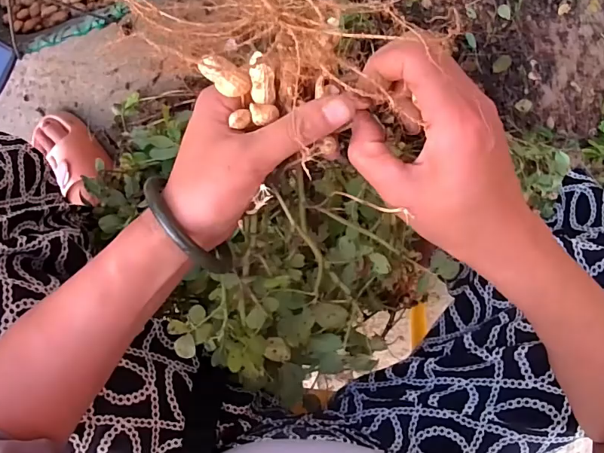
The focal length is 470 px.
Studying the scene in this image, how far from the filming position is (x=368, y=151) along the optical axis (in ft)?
0.79

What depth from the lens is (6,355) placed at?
0.789ft

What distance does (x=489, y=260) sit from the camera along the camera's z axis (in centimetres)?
23.5

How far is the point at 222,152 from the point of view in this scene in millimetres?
232

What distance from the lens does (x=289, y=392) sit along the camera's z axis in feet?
1.52

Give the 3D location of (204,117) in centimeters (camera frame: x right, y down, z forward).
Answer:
(-5.3, -6.1, 24.6)

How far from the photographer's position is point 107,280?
0.816 ft

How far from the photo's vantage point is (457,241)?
235mm

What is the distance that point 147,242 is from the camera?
0.808 ft

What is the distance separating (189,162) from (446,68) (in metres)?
0.14

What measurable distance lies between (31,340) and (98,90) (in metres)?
0.53

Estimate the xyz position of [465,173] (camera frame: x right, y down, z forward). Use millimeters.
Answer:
(77, -27, 212)

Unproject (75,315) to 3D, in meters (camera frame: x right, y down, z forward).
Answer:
(-0.135, 0.050, 0.249)

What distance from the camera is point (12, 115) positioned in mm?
667
